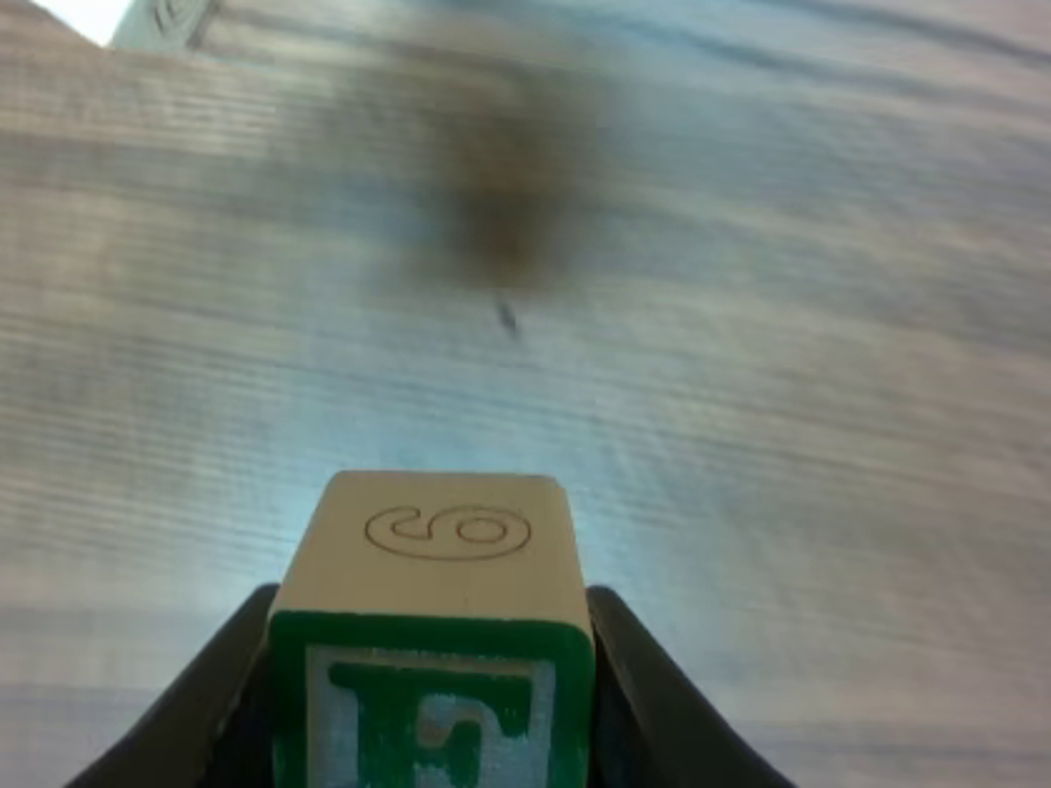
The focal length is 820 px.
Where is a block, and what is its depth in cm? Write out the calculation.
Pixel: (431, 654)
Edges: (269, 630), (589, 630)
Size in pixels = 589 - 269 = 320 px
Actual size: about 2.9 cm
Depth = focal length * actual size / size in pixels = 820 * 2.9 / 320 = 7.4 cm
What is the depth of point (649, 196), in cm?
14.4
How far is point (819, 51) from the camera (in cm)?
13.4
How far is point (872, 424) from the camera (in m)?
0.152
